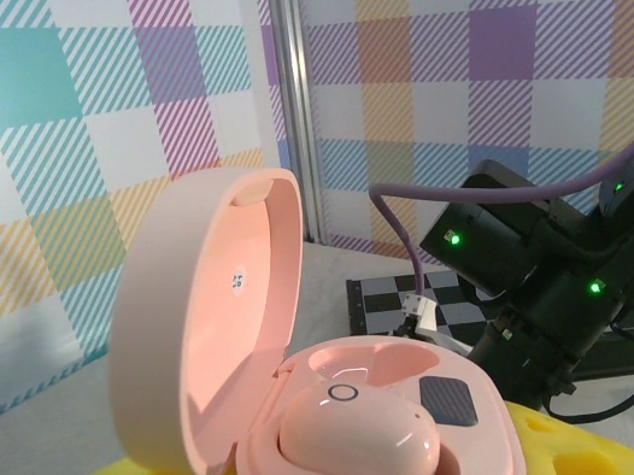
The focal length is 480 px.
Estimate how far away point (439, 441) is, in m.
0.062
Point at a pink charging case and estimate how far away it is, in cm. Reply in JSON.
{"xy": [205, 383], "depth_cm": 7.2}
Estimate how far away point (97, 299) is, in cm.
55.5
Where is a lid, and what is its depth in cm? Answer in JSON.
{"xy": [205, 309], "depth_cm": 7.3}
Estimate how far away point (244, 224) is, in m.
0.080
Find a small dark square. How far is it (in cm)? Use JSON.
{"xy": [376, 303], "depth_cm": 52.4}
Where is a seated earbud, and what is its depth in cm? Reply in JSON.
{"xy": [357, 432], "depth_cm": 5.8}
